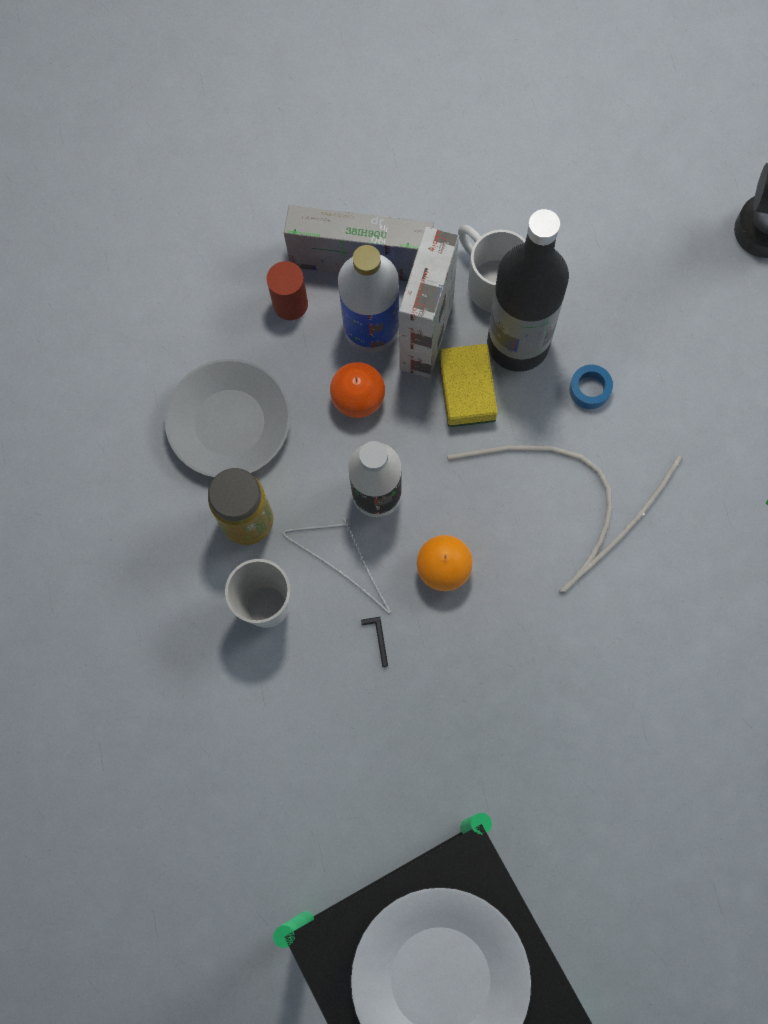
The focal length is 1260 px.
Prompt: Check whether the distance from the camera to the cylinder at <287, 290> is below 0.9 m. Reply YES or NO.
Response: NO

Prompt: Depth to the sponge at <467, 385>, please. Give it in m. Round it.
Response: 1.5 m

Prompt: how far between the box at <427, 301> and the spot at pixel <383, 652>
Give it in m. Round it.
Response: 0.4 m

